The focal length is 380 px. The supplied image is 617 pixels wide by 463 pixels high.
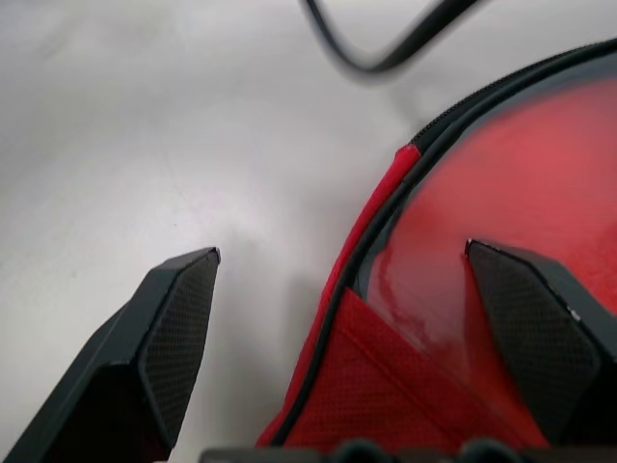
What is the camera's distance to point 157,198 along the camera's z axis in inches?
5.88

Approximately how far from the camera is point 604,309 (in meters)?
0.065

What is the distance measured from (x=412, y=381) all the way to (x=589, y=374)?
38 mm

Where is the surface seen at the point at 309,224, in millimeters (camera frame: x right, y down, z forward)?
(2, -2, 132)

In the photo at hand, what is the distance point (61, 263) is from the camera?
140 mm

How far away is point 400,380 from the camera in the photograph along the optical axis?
0.294 ft

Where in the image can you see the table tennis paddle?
(502, 222)

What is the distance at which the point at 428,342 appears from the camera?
0.321 ft

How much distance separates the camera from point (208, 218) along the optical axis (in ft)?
0.466

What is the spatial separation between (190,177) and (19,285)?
7.3cm

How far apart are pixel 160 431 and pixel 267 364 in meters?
0.045

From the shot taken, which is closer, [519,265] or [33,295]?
[519,265]

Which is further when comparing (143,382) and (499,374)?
(499,374)

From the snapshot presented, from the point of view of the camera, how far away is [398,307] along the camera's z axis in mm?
104

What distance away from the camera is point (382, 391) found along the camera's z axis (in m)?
0.089

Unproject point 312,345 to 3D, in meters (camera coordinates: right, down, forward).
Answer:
(0.003, 0.031, 0.103)

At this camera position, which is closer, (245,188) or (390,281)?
(390,281)
